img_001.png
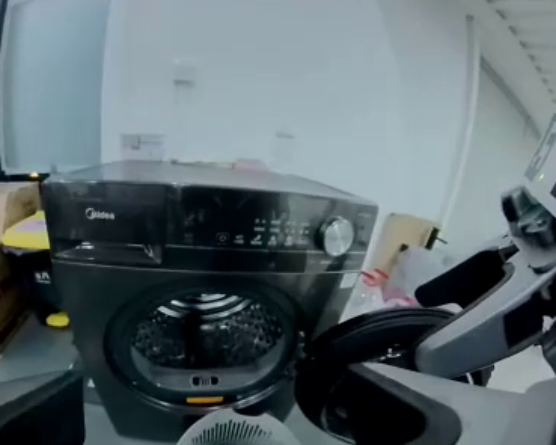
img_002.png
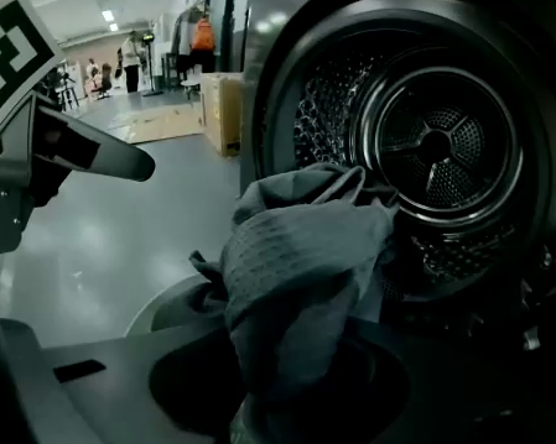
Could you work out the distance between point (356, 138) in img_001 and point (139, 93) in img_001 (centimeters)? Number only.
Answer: 110.3
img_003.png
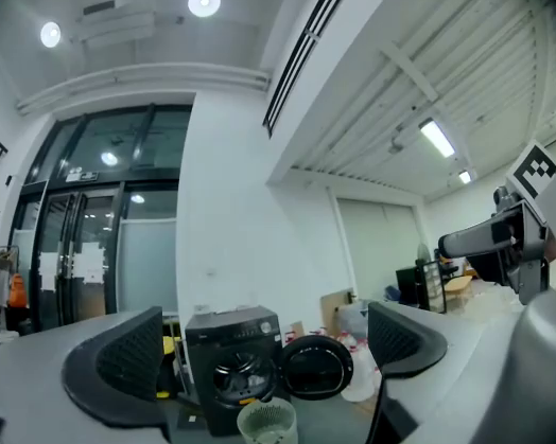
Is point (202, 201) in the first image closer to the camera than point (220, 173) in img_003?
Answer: yes
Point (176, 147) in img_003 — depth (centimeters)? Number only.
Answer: 227.0
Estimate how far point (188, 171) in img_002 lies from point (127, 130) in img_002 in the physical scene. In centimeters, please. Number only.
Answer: 114.2
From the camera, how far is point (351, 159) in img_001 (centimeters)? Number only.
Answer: 130.3
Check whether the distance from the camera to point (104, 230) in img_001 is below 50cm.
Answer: yes
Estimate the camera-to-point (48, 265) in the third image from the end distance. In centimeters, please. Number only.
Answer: 61.8
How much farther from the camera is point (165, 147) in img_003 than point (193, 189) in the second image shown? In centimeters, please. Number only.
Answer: 129.6
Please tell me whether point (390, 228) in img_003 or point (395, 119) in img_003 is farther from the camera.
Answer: point (390, 228) in img_003
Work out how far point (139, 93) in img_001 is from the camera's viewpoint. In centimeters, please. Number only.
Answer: 83.5
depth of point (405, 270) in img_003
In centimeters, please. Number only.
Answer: 236.3
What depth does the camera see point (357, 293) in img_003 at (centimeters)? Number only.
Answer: 216.0
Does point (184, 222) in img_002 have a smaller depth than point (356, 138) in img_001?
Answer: yes
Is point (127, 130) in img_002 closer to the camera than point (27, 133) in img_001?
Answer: no
